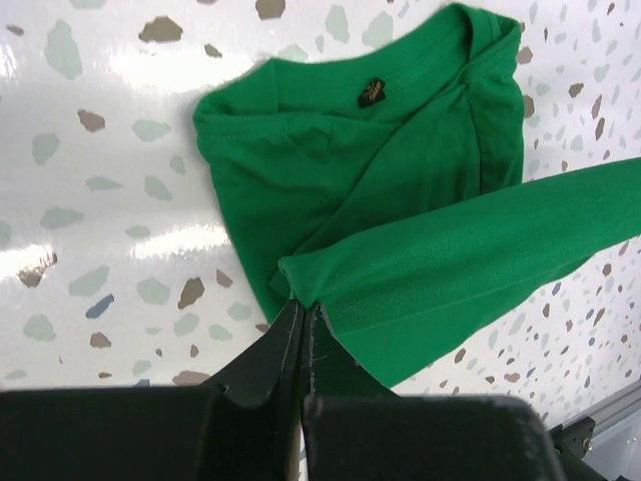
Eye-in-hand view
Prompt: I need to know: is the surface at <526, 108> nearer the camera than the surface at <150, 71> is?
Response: no

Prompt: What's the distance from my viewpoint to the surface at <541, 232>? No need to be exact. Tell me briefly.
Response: Roughly 169 millimetres.

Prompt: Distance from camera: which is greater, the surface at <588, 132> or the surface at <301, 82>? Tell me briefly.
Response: the surface at <588, 132>

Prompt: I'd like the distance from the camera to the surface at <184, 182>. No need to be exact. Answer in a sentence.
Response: The surface at <184, 182> sits about 203 millimetres away.

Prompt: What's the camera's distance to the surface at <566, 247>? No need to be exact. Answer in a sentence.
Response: It's roughly 174 millimetres from the lens.

